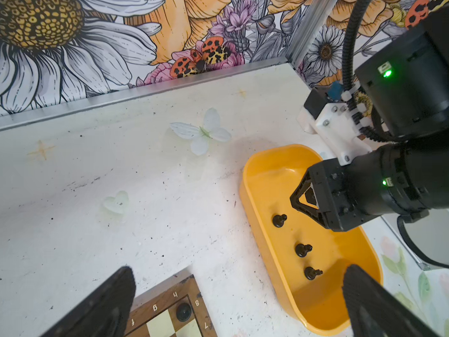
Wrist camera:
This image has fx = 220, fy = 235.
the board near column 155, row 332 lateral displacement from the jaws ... 3.9 in to the left
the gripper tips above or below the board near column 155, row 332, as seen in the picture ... above
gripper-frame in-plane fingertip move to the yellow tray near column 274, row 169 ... 2.8 in to the right / 4.8 in down
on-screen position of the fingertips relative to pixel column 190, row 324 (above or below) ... above
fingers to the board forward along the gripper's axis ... 3.1 in
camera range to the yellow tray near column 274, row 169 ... 16.5 in
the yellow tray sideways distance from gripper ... 2.8 in to the right
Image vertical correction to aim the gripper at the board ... down
